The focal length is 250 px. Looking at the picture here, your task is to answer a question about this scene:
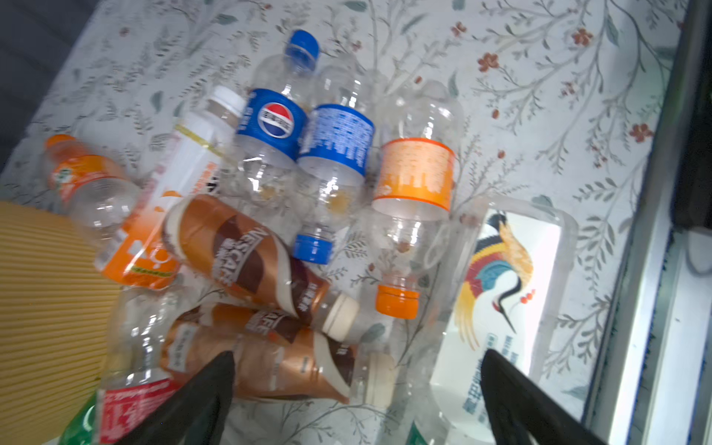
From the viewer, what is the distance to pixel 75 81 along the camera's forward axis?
35.8 cm

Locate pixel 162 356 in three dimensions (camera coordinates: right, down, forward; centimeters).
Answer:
(-13.4, 8.7, 17.3)

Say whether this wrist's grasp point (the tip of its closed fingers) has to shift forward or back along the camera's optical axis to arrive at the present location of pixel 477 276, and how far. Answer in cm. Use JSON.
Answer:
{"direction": "forward", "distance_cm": 4.7}

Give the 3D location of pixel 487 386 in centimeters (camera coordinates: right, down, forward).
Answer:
(4.7, 5.5, 8.9)

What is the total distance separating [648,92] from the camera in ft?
0.66

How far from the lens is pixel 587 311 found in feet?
0.59

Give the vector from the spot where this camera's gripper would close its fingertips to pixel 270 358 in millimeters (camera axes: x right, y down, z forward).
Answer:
(-57, 35, 75)

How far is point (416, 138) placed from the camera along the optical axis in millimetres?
171

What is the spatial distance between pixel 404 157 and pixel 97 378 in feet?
1.09

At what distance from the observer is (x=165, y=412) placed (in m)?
0.07

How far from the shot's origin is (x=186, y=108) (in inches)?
11.98

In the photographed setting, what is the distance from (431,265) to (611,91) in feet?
0.68

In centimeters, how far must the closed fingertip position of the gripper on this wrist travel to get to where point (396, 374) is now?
12.5

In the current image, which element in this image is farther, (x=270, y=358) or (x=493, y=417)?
(x=270, y=358)

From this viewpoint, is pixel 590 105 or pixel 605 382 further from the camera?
pixel 590 105

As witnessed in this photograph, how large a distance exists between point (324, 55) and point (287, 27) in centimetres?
6.6

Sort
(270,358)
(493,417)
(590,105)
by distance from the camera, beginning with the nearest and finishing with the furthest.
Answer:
(493,417) → (270,358) → (590,105)

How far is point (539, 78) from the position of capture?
0.725 ft

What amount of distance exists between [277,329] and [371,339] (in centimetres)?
7.7

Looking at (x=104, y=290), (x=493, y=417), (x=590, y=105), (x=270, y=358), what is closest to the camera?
(x=493, y=417)

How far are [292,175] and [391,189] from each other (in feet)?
0.28

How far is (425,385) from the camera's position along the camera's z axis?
0.512 feet

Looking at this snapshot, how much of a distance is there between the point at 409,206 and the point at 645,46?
244mm

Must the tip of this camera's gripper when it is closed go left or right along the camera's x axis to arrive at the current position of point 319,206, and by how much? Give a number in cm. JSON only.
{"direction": "left", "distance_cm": 2.8}

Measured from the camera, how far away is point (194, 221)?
19.2 cm

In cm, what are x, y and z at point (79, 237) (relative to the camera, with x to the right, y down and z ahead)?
(-28.1, 1.4, 25.3)

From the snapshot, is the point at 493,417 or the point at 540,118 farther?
the point at 540,118
